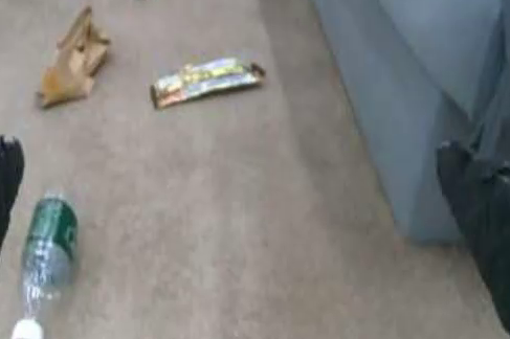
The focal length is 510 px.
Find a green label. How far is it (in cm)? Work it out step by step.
Location: (52, 223)
Edges: (31, 219), (76, 233)
Span in the image = √((76 − 31)² + (233 − 219)²) = 47 px
Real span ≈ 5.5 cm
Distance from the camera = focal length × real span ÷ span in the image = 510 × 5.5 ÷ 47 = 59.7 cm
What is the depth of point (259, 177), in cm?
77.0
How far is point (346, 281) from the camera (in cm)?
63.8
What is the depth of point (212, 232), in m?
0.69
